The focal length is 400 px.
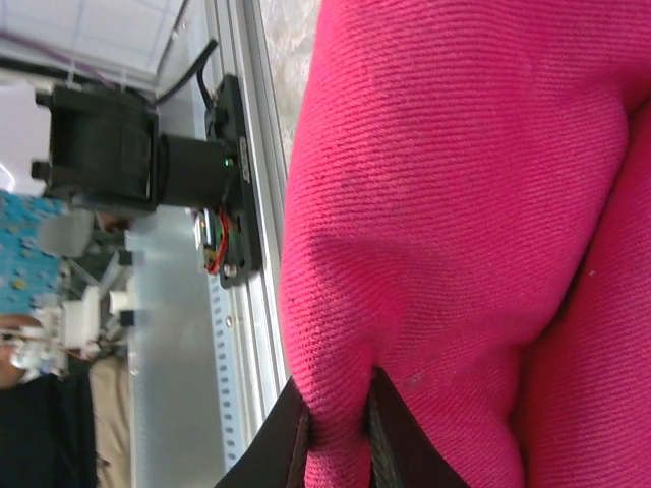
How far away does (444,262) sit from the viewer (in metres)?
0.09

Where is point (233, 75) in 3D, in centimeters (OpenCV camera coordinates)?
(-9.3, -16.3, 38.4)

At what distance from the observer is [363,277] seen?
0.08 meters

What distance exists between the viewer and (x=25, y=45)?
0.56m

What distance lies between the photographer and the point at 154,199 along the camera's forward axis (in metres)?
0.31

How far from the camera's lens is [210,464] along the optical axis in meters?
0.40

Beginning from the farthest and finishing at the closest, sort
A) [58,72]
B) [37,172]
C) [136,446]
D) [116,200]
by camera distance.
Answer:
[136,446]
[58,72]
[116,200]
[37,172]

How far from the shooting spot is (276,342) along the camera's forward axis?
30.6 centimetres

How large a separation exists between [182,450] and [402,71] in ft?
1.70

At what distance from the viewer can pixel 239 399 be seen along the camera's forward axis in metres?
0.35

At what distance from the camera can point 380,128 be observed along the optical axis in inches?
3.08

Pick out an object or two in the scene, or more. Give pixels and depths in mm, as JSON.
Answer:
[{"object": "pants", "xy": [458, 203], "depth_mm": 86}]

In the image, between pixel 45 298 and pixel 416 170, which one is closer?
pixel 416 170

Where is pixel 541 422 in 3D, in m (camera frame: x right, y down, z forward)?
(0.065, 0.054, 0.121)

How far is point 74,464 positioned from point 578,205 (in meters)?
1.11

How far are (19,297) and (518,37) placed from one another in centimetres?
480.8

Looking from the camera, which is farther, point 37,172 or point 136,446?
point 136,446

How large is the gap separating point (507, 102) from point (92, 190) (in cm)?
27.8
